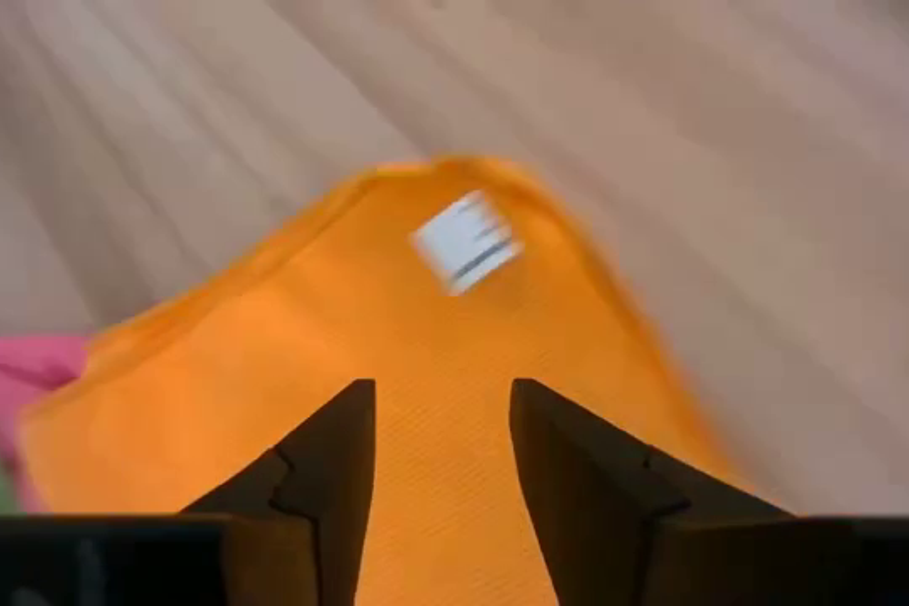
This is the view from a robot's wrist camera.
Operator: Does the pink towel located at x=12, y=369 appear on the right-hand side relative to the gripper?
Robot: no
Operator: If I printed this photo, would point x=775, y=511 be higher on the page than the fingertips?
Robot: no
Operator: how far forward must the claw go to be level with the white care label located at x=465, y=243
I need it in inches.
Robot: 1.7 in
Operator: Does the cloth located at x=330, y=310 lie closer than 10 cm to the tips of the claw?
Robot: yes
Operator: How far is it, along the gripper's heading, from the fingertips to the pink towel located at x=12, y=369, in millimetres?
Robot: 91 mm
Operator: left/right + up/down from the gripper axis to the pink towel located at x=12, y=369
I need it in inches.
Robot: left 6.3 in; down 1.6 in
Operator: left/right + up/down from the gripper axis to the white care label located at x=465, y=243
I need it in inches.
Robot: right 0.3 in; up 0.8 in
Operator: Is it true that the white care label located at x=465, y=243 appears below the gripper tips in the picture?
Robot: no
